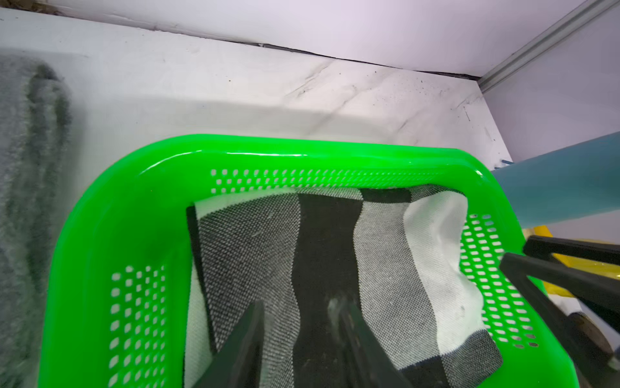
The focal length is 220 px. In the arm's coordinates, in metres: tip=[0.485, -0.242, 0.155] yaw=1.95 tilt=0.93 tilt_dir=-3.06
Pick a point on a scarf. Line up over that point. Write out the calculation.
Scarf: at (251, 241)
Where the gripper would land: (256, 302)
Gap right in the image ≈ -0.015 m
Gap up in the image ≈ 0.045 m
Image right, in the arm's axes = (cos(yaw), sin(yaw)) = (cos(1.95), sin(1.95)) = (-0.370, 0.929)
Image up, in the arm's axes = (-sin(yaw), cos(yaw)) = (-0.929, -0.370)
Move = gap right · image right + gap up · image up = -0.015 · (-0.370, 0.929) + 0.045 · (-0.929, -0.370) = (-0.036, -0.031) m
New position = tip + move = (0.485, -0.242) + (-0.036, -0.031) = (0.449, -0.273) m
Distance to move = √((-0.036)² + (-0.031)²) = 0.048 m
Lined up to begin with (within 0.02 m)? 0.048 ≥ 0.02, so no
